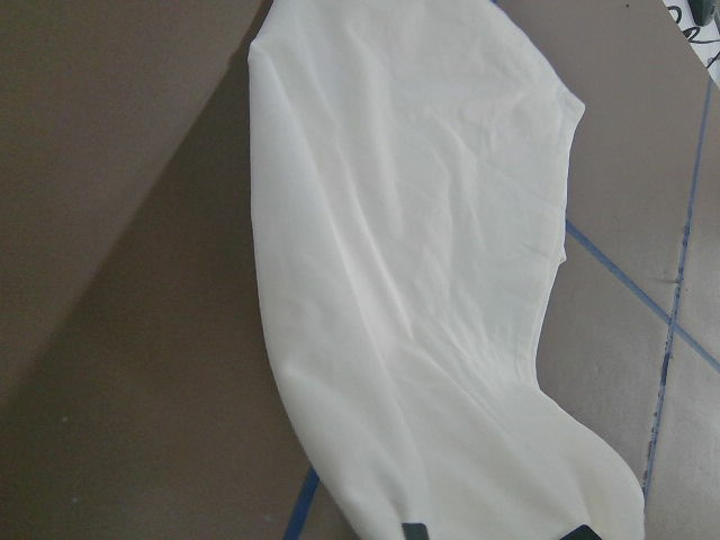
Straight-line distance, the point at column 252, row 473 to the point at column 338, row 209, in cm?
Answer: 17.1 cm
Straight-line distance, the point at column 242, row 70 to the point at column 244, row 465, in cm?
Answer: 23.6 cm
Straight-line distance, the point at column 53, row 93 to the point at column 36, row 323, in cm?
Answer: 11.5 cm
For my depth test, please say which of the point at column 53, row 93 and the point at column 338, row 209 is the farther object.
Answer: The point at column 338, row 209
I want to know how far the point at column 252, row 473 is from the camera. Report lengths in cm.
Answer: 30.2 cm
